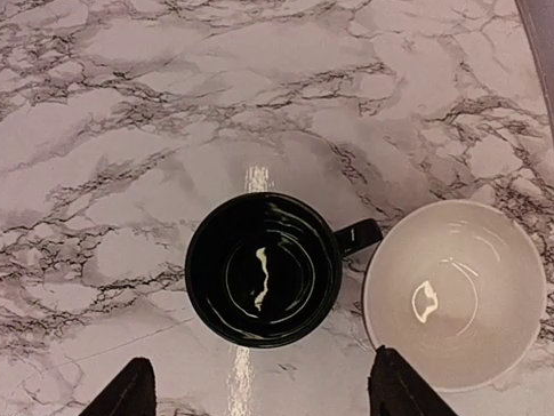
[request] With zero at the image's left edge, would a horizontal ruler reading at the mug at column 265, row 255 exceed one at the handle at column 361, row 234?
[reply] no
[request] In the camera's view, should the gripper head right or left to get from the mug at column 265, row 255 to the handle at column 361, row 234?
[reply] right
